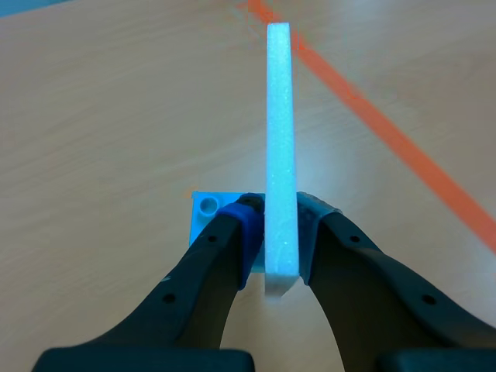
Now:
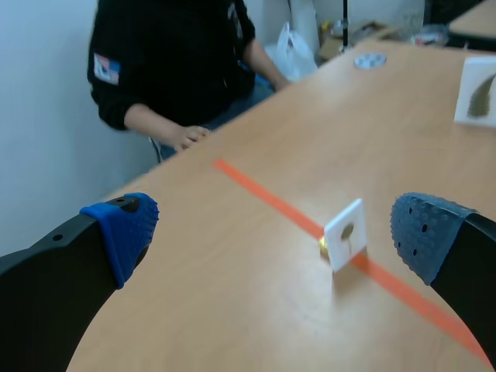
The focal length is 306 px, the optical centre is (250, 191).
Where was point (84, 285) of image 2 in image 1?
on the gripper
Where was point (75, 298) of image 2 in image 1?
on the gripper
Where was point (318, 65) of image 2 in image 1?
out of view
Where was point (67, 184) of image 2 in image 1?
out of view
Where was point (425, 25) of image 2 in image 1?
out of view
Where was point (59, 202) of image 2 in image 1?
out of view
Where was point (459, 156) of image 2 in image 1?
out of view
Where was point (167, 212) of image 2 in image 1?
[153, 61]
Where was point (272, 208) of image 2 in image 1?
[349, 107]
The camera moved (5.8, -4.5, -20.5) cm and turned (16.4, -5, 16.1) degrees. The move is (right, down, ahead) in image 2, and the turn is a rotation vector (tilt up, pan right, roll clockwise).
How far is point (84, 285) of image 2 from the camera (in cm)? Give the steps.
In image 1: it moves with the camera, so can't triangulate
Estimated depth ≈ 8.1 cm
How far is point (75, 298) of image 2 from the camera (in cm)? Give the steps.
In image 1: it moves with the camera, so can't triangulate
Estimated depth ≈ 7.8 cm
